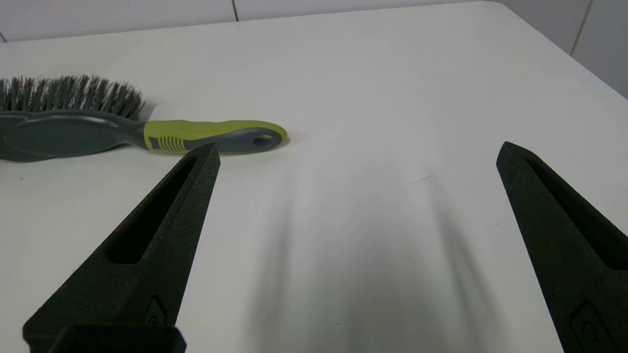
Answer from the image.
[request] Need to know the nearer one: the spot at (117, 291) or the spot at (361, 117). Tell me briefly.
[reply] Should be the spot at (117, 291).
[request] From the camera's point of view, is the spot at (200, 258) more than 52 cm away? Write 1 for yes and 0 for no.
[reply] 0
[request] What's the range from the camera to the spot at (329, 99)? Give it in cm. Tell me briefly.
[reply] The camera is 33.5 cm from the spot at (329, 99).
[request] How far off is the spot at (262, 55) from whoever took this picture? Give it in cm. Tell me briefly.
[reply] It's roughly 41.6 cm from the lens.
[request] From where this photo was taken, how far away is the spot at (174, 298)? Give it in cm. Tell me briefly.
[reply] 9.6 cm.
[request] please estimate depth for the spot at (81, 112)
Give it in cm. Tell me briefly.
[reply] The spot at (81, 112) sits about 27.9 cm away.
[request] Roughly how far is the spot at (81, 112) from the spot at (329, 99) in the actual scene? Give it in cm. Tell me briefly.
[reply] The distance is about 20.1 cm.
